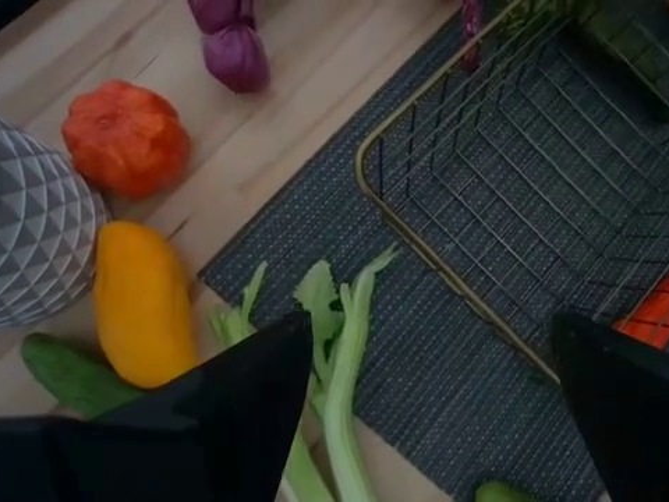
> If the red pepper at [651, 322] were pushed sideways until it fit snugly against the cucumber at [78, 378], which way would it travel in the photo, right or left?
left
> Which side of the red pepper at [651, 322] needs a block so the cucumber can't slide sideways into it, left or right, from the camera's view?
left
